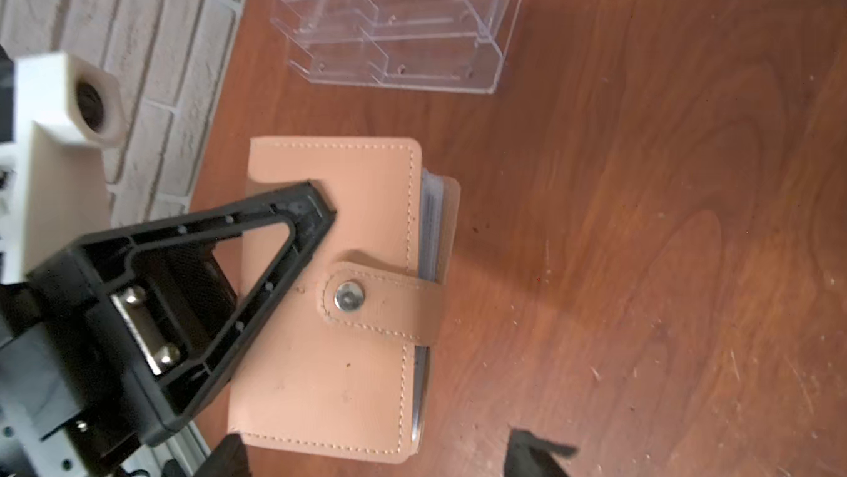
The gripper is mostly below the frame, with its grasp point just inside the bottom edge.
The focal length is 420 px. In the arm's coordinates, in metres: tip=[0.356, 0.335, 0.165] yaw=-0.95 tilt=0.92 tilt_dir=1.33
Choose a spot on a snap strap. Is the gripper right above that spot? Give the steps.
Snap strap: pixel (380, 298)
Where the gripper would land: (583, 376)
Error right in the picture: about -0.032 m
Error up in the picture: about 0.034 m
Picture right, in the arm's axes = (cos(yaw), sin(yaw)) = (cos(-0.95), sin(-0.95)) = (0.582, -0.813)
Picture up, in the arm's axes = (-sin(yaw), cos(yaw)) = (0.813, 0.582)
Move = error right * picture right + error up * picture up = -0.032 * (0.582, -0.813) + 0.034 * (0.813, 0.582) = (0.009, 0.046) m
New position = tip + move = (0.356, 0.335) + (0.009, 0.046) = (0.365, 0.381) m
Length of the move = sqrt(0.009^2 + 0.046^2) = 0.047 m
Lined up (within 0.02 m)? 0.047 >= 0.02, so no
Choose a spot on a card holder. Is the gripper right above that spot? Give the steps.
Card holder: pixel (333, 357)
Where the gripper would land: (583, 376)
Error right in the picture: about -0.050 m
Error up in the picture: about 0.014 m
Picture right, in the arm's axes = (cos(yaw), sin(yaw)) = (cos(-0.95), sin(-0.95)) = (0.582, -0.813)
Picture up, in the arm's axes = (-sin(yaw), cos(yaw)) = (0.813, 0.582)
Move = error right * picture right + error up * picture up = -0.050 * (0.582, -0.813) + 0.014 * (0.813, 0.582) = (-0.018, 0.049) m
New position = tip + move = (0.356, 0.335) + (-0.018, 0.049) = (0.338, 0.384) m
Length of the move = sqrt((-0.018)^2 + 0.049^2) = 0.052 m
Lined up (within 0.02 m)? 0.052 >= 0.02, so no
